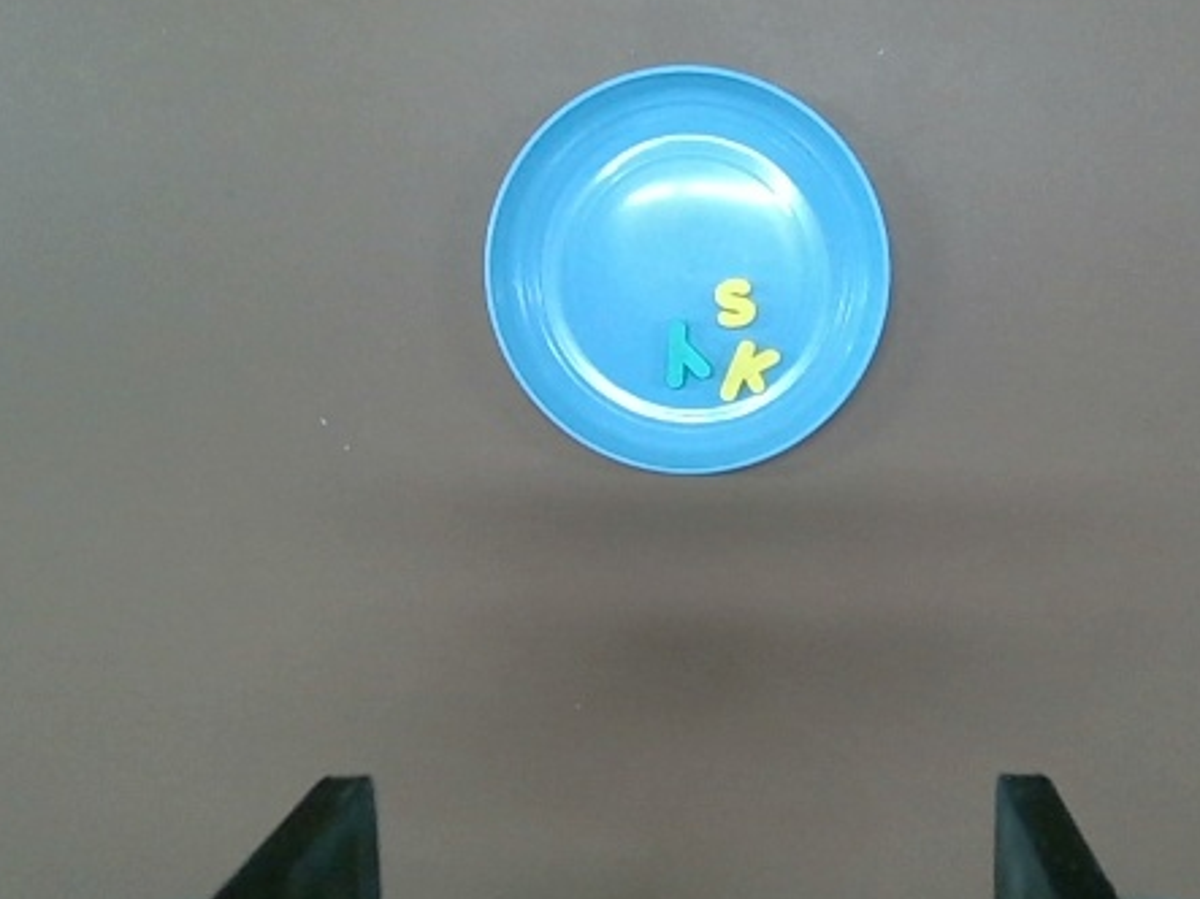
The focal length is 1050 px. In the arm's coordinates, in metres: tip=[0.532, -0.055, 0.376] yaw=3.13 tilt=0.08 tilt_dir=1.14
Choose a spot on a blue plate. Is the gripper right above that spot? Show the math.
Blue plate: at (689, 261)
Spot straight below the gripper: (759, 408)
Offset right in the picture ≈ -0.034 m
Offset up in the picture ≈ 0.075 m
Picture right, in the arm's axes = (cos(yaw), sin(yaw)) = (cos(3.13), sin(3.13)) = (-1.000, 0.012)
Picture up, in the arm's axes = (-sin(yaw), cos(yaw)) = (-0.012, -1.000)
Move = offset right × picture right + offset up × picture up = -0.034 × (-1.000, 0.012) + 0.075 × (-0.012, -1.000) = (0.033, -0.075) m
New position = tip + move = (0.532, -0.055) + (0.033, -0.075) = (0.565, -0.130) m
Distance to move = √(0.033² + (-0.075)²) = 0.082 m
Lined up (within 0.02 m)? 0.082 ≥ 0.02, so no
